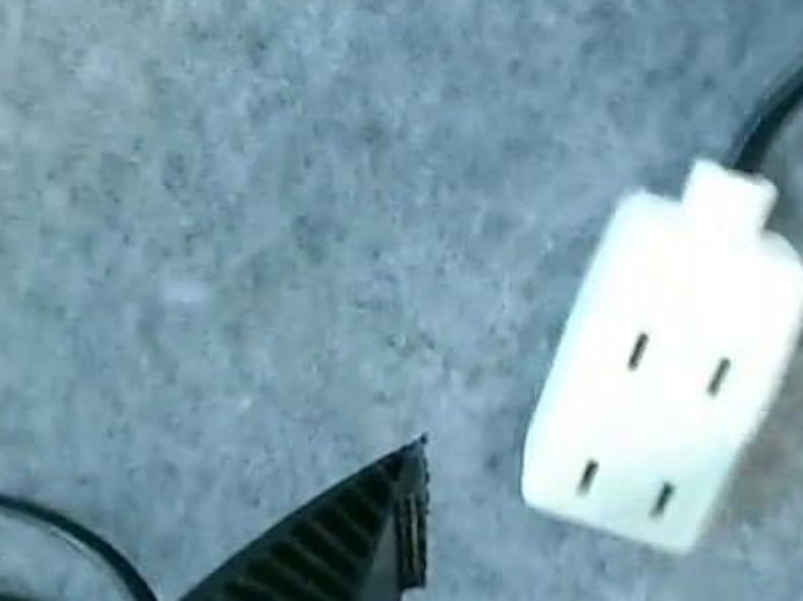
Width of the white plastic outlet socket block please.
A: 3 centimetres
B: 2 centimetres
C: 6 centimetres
A
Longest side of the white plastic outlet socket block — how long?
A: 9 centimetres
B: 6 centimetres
B
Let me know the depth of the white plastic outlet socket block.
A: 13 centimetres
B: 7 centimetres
A
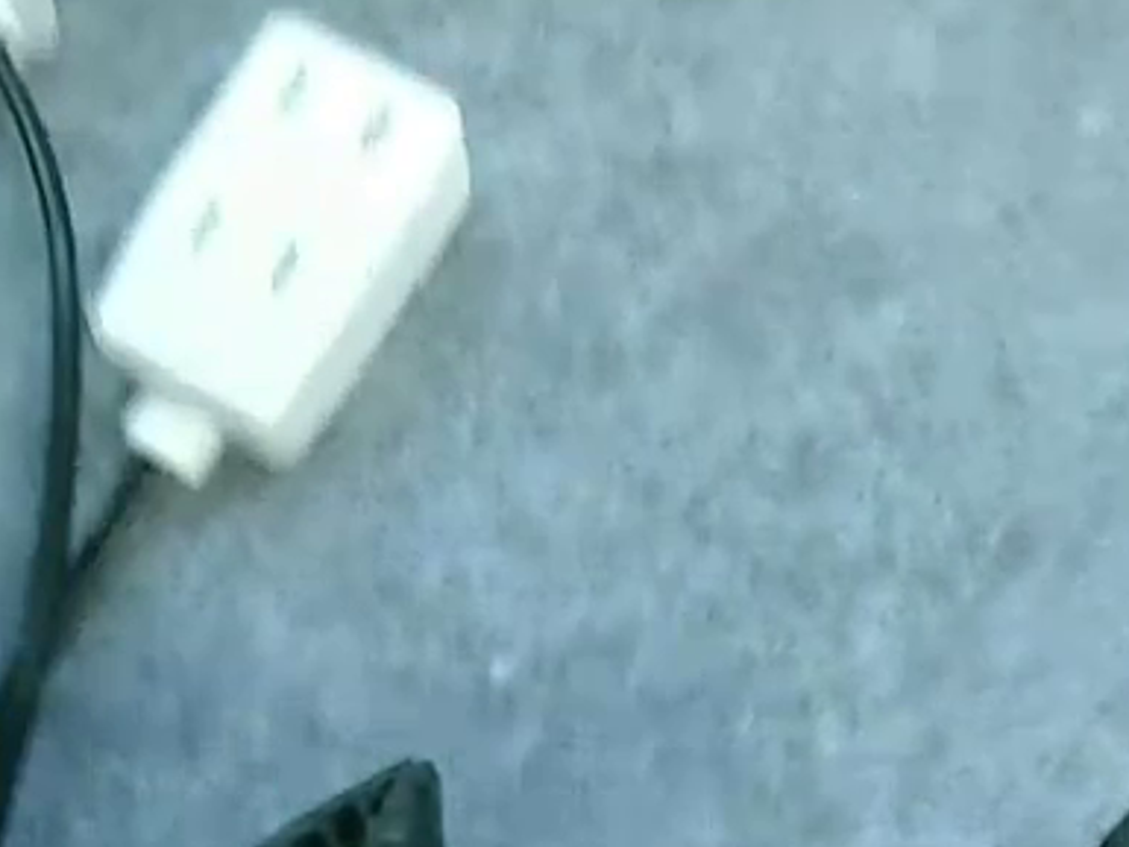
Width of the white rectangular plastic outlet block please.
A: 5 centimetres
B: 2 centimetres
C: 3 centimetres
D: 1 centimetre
C
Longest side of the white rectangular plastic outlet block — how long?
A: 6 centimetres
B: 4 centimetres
A
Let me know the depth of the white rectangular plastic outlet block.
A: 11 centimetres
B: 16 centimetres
B
